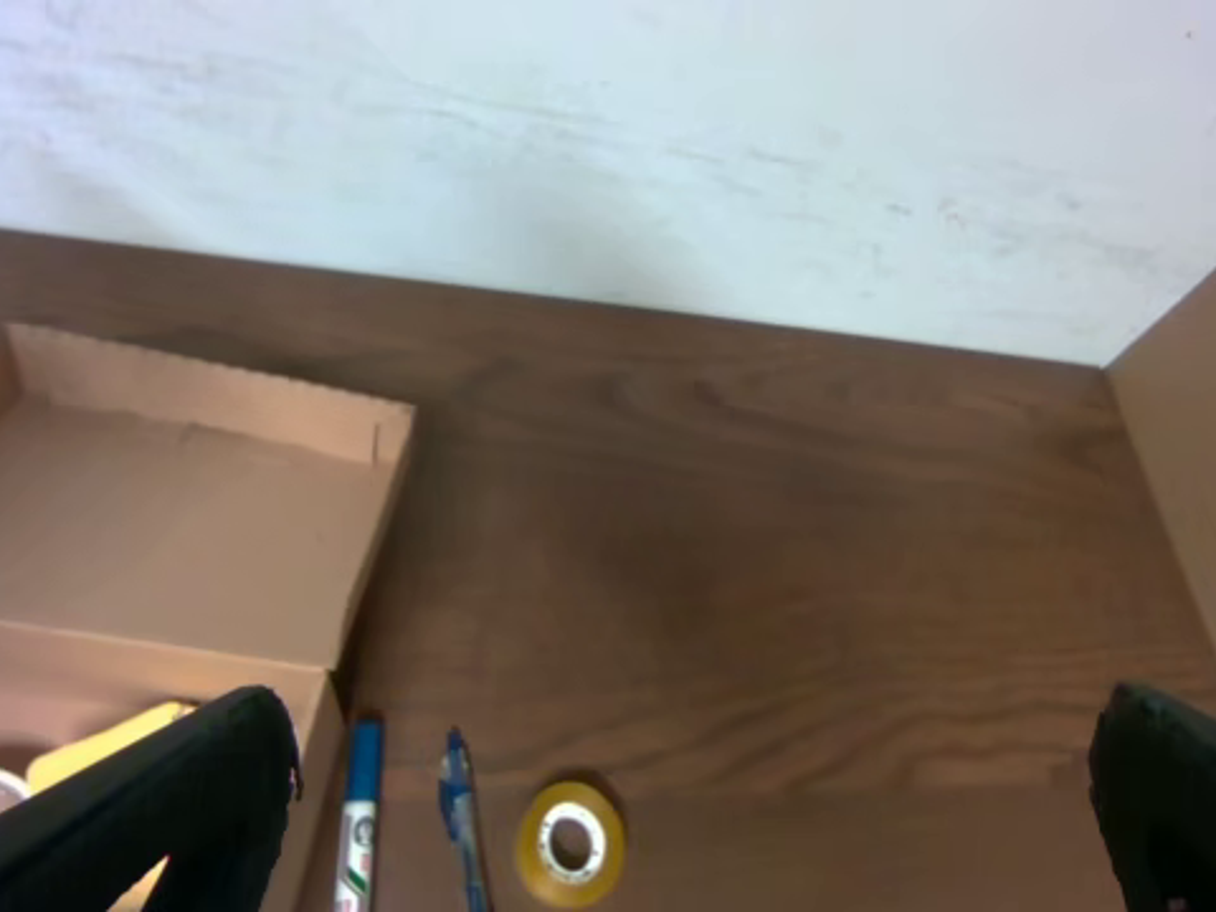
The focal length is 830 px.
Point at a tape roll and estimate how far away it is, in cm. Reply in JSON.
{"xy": [573, 875], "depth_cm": 40.7}
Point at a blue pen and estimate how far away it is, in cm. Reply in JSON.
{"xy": [353, 847], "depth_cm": 39.0}
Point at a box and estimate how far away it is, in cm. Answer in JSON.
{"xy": [100, 583], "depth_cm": 35.3}
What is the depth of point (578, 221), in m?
0.562
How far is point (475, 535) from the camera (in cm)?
50.3
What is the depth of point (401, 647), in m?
0.457
